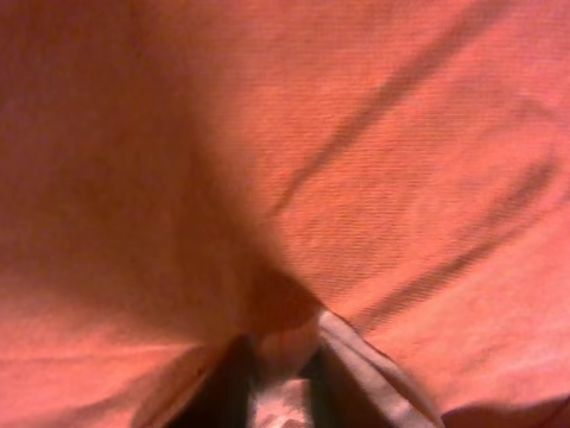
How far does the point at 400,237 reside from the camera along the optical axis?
0.085m

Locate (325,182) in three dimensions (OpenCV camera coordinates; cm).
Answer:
(0.8, -0.6, 7.8)

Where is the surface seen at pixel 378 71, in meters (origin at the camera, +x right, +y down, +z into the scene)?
(0.017, -0.025, 0.068)

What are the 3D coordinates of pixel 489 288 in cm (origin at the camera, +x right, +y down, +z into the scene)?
(5.0, 1.8, 9.4)

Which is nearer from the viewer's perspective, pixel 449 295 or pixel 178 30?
pixel 178 30

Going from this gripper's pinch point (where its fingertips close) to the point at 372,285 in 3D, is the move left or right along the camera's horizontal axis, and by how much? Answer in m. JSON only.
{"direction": "right", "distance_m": 0.022}

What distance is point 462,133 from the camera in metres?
0.075

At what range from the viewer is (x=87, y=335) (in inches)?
3.82

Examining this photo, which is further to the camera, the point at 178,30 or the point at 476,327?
the point at 476,327

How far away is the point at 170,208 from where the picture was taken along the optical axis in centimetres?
7.9

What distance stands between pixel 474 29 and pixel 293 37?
3.1 centimetres

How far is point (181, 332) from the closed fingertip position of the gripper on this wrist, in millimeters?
25

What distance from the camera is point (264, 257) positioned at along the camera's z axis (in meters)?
0.085

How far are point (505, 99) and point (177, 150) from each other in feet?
0.205

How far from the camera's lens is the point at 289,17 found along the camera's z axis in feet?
0.209

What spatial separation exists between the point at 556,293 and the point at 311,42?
0.086 meters

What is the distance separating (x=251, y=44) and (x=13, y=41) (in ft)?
0.132

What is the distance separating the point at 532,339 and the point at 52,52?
5.13 inches

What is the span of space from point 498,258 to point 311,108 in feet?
0.185

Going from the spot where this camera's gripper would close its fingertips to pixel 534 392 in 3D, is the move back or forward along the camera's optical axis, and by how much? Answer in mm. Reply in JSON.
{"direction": "forward", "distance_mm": 23}

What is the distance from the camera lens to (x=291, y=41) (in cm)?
6.6

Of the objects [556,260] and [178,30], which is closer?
[178,30]

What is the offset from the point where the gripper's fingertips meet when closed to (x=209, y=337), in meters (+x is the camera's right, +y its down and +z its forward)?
(-0.017, -0.004, 0.002)

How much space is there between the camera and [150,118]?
71mm

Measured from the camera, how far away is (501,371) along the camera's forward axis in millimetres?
111
